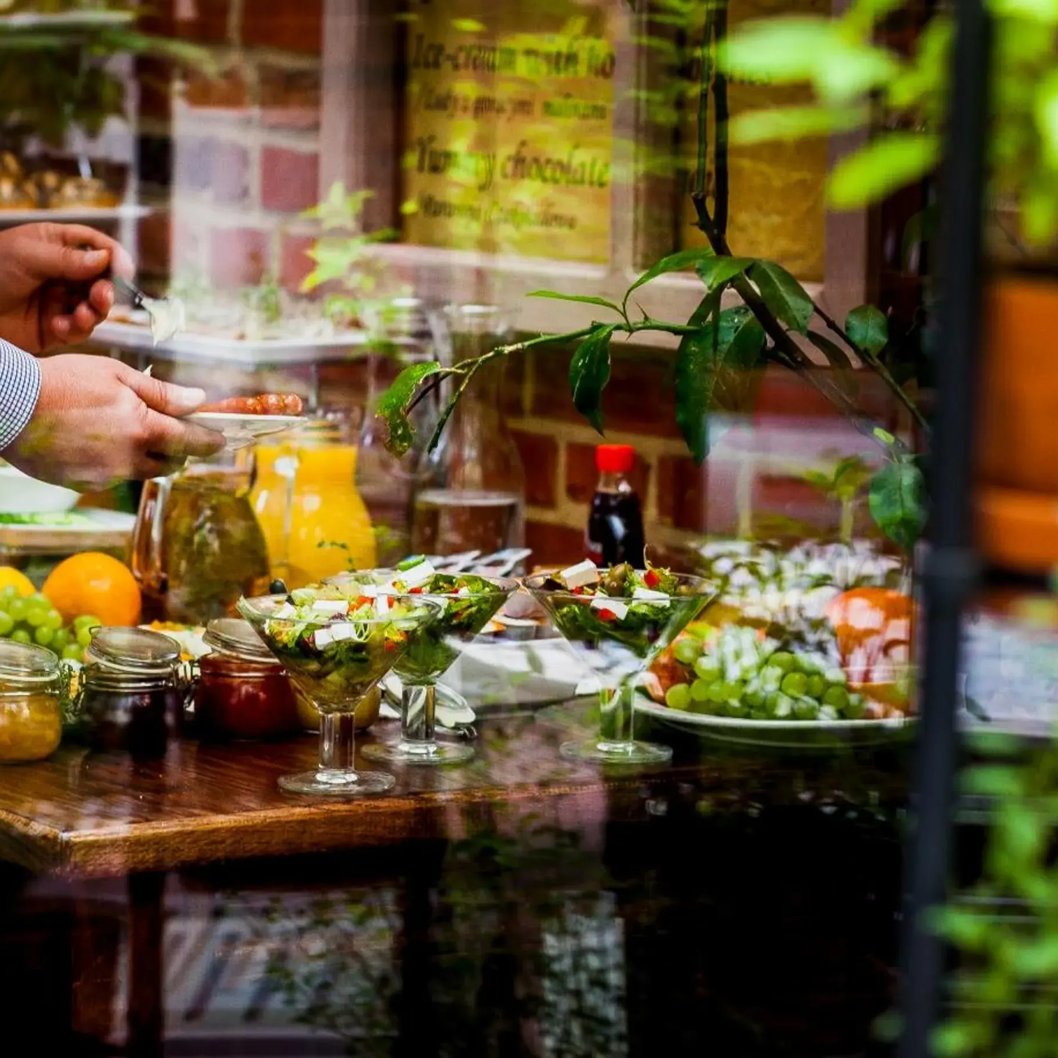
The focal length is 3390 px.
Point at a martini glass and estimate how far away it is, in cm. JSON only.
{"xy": [336, 677], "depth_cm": 266.2}
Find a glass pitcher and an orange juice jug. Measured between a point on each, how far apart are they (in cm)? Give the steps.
Glass pitcher: at (472, 450), depth: about 339.4 cm
Orange juice jug: at (311, 505), depth: about 325.3 cm
Gap in the image plane: about 17.2 cm
Depth gap = 339.4 - 325.3 = 14.1 cm
Total distance = sqrt(gap in the image plane^2 + depth gap^2) = sqrt(17.2^2 + 14.1^2) = 22.2 cm
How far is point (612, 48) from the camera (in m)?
3.43
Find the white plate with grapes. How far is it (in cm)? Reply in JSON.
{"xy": [765, 694], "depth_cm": 283.0}
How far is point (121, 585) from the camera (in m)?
3.15
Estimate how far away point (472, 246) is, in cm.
366.9
